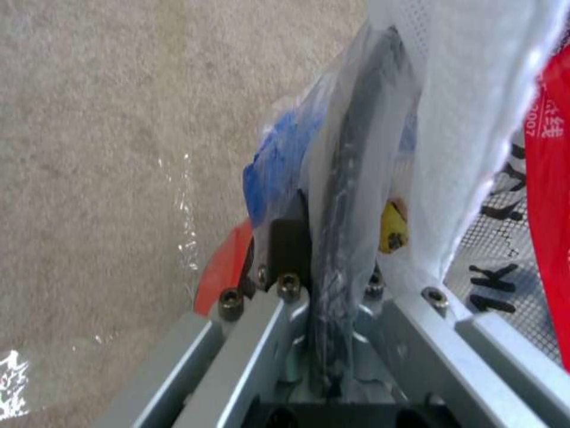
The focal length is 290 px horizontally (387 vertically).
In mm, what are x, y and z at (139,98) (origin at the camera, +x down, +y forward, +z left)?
(-115, 390, 197)

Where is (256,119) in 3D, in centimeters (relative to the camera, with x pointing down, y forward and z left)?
(-11.5, 47.9, 4.8)

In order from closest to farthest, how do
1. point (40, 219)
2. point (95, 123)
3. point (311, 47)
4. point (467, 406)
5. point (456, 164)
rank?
point (467, 406) → point (456, 164) → point (40, 219) → point (95, 123) → point (311, 47)

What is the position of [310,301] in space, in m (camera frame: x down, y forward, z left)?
(0.021, 0.095, -0.008)

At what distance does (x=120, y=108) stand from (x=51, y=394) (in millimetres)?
251

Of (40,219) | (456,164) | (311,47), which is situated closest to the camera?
(456,164)

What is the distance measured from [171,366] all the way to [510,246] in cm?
24.1

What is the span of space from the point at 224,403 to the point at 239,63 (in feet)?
1.628

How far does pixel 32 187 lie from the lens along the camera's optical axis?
0.301 meters

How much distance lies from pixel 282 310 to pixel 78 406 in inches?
11.41

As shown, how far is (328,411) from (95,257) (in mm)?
326

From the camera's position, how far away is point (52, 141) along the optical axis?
323 mm

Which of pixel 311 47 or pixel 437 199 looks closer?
pixel 437 199

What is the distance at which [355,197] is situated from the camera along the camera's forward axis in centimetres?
9.1

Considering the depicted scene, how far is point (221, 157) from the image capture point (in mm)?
425

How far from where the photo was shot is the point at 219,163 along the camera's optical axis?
1.381 ft

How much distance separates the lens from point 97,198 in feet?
1.075

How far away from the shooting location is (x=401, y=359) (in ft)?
0.274

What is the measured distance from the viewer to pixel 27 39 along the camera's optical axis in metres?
0.343

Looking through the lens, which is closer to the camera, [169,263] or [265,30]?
[169,263]

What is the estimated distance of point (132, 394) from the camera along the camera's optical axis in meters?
0.064

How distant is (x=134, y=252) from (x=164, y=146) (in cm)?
11.6
